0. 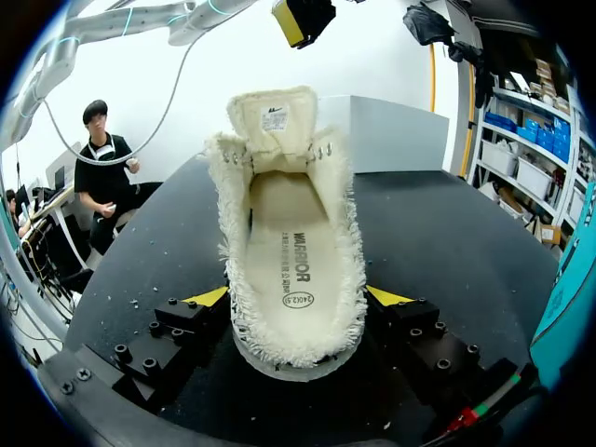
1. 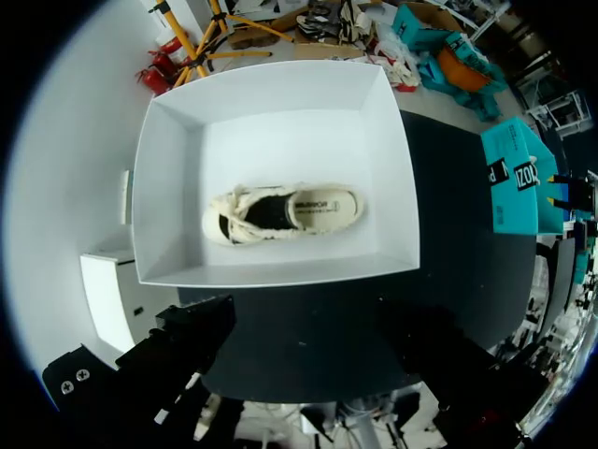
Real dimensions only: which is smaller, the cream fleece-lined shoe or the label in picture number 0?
The label
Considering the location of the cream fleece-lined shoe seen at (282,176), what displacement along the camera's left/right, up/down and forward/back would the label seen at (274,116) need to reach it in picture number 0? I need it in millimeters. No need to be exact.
6 millimeters right, 48 millimeters down and 34 millimeters forward
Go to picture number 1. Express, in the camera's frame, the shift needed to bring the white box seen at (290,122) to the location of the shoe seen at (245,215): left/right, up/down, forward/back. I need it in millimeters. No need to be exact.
57 millimeters left, 185 millimeters down and 59 millimeters back
